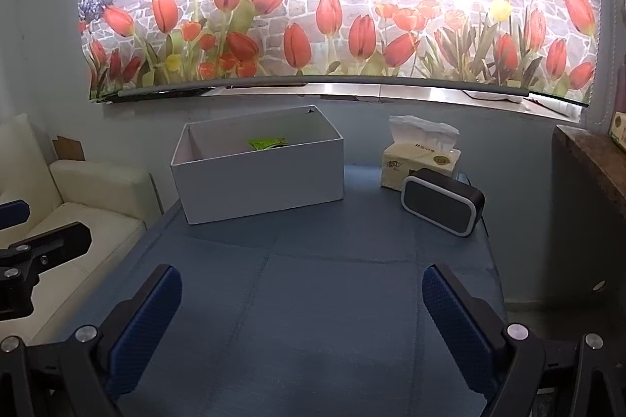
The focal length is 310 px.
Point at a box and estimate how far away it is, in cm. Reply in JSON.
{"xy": [262, 179], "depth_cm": 50.9}
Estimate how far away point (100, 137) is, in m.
1.012
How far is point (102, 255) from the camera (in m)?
0.832
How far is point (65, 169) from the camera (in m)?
1.071
